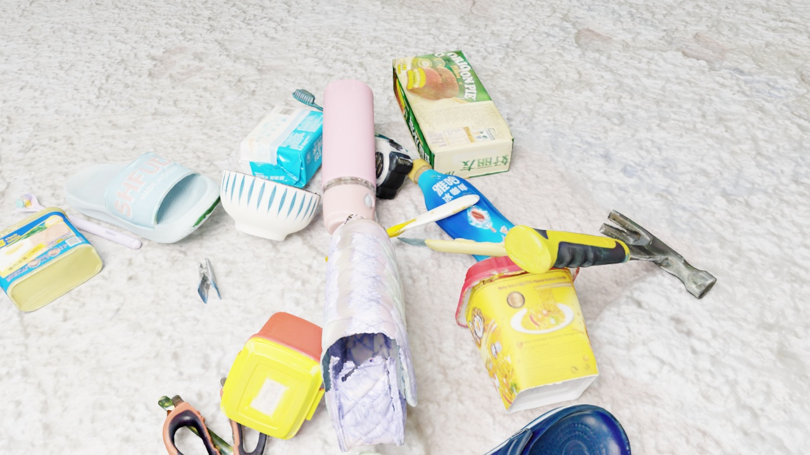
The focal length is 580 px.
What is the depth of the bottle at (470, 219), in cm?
68.7
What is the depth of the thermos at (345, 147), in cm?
71.5
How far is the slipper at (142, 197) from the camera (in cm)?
71.3
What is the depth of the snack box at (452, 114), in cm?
83.9
